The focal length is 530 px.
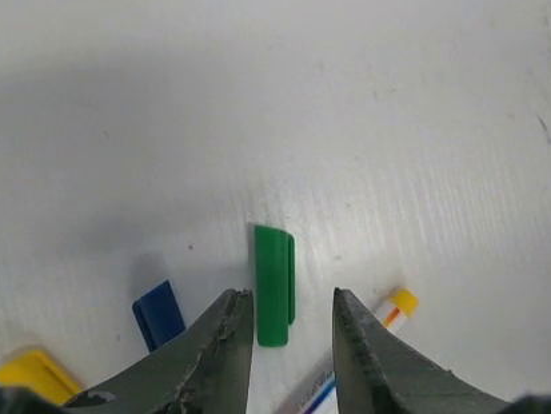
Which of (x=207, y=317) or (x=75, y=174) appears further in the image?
(x=75, y=174)

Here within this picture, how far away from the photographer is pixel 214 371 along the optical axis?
8.5 centimetres

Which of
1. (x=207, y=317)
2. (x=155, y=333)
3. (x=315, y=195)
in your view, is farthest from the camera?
(x=315, y=195)

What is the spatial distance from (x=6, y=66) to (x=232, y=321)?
0.118 meters

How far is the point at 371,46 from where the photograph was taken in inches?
7.68

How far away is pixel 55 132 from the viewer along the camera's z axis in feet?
0.565

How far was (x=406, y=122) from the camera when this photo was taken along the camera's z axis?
7.77 inches

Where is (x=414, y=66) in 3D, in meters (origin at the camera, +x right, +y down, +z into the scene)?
(0.052, -0.053, 0.198)

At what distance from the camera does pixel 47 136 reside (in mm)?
172

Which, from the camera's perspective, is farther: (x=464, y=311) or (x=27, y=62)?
(x=464, y=311)

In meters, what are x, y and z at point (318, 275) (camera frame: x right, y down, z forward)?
(0.016, 0.025, 0.189)

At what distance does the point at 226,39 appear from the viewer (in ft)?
0.604

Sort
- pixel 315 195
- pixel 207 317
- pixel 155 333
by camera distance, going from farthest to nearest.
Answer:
1. pixel 315 195
2. pixel 155 333
3. pixel 207 317

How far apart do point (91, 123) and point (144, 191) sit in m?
0.028

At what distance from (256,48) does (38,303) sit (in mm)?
113

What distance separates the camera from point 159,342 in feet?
0.556

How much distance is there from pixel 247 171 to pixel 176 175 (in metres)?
0.024

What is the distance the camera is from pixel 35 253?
0.558 feet

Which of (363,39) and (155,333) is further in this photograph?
(363,39)

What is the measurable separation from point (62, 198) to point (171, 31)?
66mm

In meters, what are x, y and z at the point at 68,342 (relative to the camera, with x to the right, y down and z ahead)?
(-0.068, 0.045, 0.171)

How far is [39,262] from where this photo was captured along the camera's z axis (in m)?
0.170

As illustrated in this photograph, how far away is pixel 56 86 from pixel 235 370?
0.382 feet
